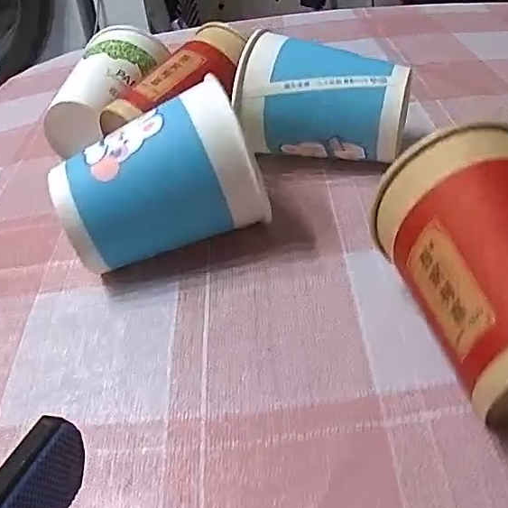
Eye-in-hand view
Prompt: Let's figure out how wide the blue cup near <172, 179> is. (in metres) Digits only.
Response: 0.058

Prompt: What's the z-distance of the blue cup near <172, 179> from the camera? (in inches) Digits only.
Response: 8.5

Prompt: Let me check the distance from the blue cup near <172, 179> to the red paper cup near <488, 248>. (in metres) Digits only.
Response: 0.127

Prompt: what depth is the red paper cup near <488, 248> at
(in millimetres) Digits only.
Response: 154

